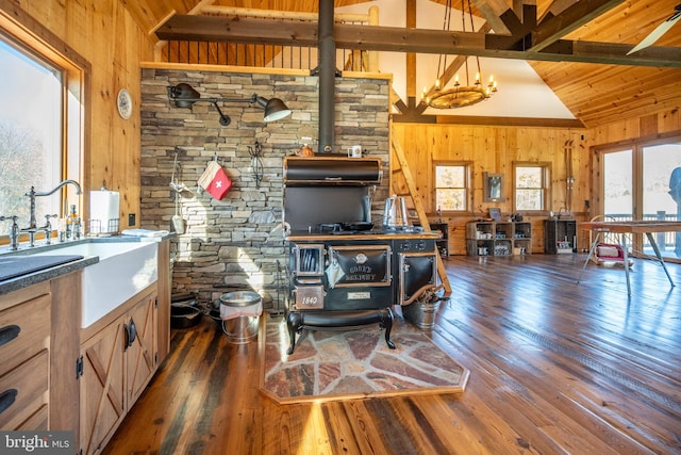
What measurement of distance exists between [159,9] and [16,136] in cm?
209

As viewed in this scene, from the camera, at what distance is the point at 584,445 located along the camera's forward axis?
59.6 inches

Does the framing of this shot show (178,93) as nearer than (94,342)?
No

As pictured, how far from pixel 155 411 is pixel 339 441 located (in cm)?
99

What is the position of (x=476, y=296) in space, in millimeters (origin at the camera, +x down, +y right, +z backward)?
(845, 1657, -4086)

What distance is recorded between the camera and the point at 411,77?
23.2 ft

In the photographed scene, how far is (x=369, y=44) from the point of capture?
3.79m

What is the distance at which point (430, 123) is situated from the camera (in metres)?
7.30

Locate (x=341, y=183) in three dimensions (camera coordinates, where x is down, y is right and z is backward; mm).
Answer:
(-413, 5, -3170)

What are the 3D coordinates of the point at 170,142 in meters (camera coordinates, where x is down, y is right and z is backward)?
(-0.86, -1.71, -3.36)

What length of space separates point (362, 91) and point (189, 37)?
191 cm

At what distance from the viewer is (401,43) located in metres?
3.84

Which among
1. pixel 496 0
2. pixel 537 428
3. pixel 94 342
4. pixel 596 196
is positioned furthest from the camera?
pixel 596 196

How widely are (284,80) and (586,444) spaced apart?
3.65 meters

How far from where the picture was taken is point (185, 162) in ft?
11.1

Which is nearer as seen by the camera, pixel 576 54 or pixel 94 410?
pixel 94 410

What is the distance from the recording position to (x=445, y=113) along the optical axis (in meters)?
7.46

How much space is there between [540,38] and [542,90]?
14.6ft

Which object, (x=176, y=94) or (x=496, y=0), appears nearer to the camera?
(x=176, y=94)

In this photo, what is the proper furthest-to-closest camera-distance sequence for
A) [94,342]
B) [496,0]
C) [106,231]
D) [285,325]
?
1. [496,0]
2. [285,325]
3. [106,231]
4. [94,342]

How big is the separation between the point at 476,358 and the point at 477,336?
0.46 metres

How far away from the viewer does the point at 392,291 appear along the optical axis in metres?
2.64

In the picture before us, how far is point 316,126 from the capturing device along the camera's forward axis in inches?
141
